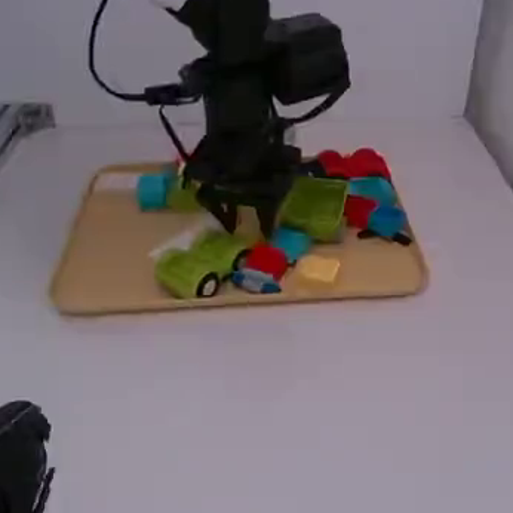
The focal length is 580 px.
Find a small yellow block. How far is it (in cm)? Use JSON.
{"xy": [315, 267], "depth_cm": 58.6}
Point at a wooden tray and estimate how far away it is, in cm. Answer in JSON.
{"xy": [104, 270], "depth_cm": 59.9}
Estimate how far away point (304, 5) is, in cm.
79.1
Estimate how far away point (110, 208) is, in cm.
68.9
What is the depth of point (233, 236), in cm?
60.9
